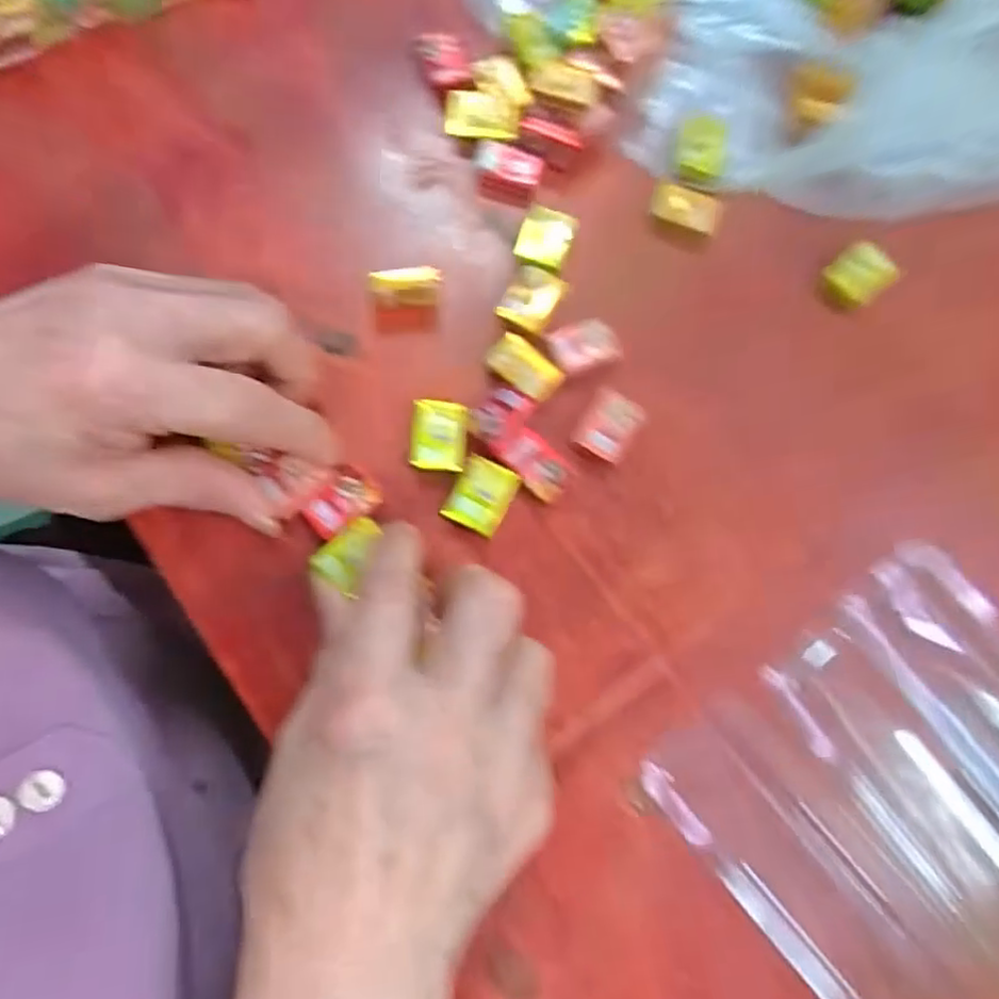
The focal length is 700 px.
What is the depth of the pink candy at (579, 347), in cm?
26.4
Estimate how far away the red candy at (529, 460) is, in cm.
25.4
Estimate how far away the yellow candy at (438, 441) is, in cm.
25.7
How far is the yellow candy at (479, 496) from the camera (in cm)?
25.2
